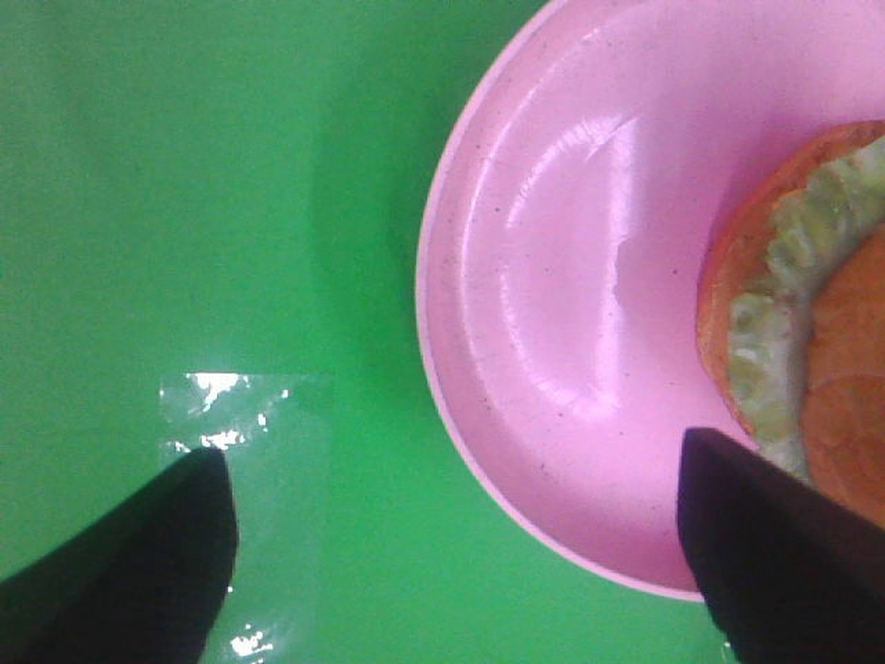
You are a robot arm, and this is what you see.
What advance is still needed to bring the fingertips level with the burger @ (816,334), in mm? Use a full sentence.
Measured along the approach axis, the fingertips are short of the burger @ (816,334) by 53 millimetres.

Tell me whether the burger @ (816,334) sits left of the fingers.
No

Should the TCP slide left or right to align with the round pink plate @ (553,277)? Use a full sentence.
Relative to the gripper, the round pink plate @ (553,277) is on the right.

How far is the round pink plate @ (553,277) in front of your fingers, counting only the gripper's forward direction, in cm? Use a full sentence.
Only counting the approach direction, the round pink plate @ (553,277) is forward of the fingertip plane by 10.9 centimetres.

